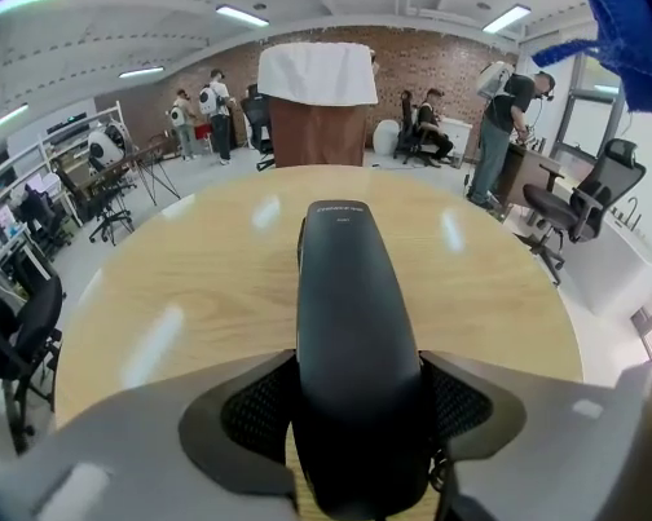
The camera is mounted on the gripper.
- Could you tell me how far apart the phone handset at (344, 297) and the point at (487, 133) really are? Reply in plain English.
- It comes to 2.262m.
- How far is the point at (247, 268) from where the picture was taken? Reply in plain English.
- Roughly 0.185m from the viewpoint.
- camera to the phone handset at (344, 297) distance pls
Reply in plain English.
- Close to 0.112m.
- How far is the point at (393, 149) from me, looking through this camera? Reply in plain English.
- Roughly 2.916m.
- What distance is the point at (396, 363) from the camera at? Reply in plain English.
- Approximately 0.089m.
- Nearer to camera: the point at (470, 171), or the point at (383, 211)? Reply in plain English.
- The point at (383, 211) is the nearer one.
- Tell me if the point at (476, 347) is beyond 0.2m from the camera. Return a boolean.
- False
